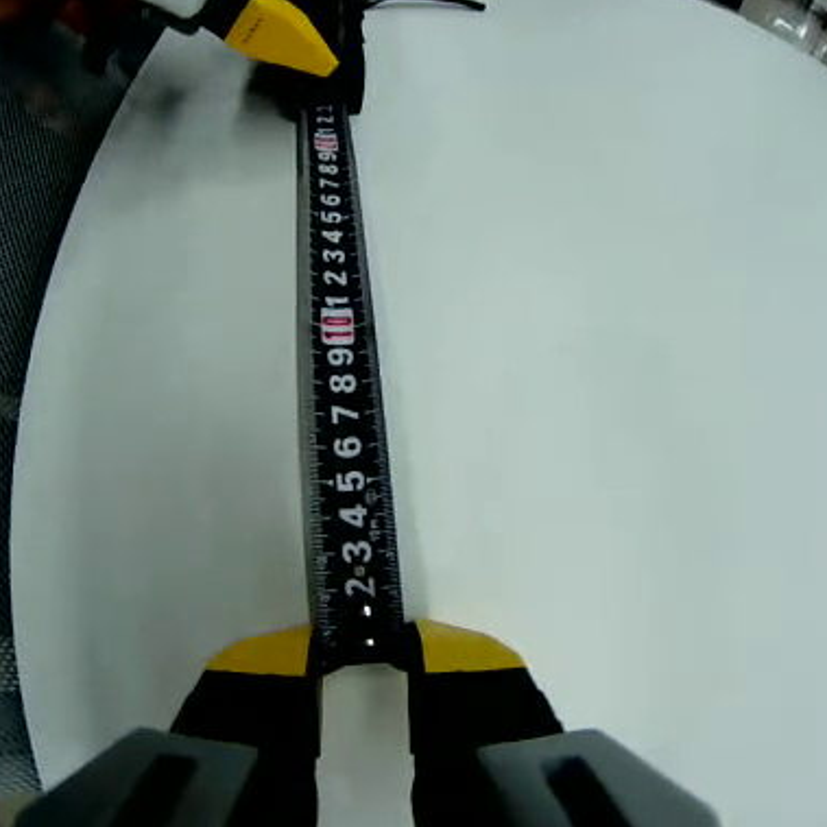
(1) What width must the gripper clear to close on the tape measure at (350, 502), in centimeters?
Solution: Roughly 2.3 centimeters.
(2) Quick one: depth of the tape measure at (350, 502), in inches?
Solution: Roughly 4.8 inches.
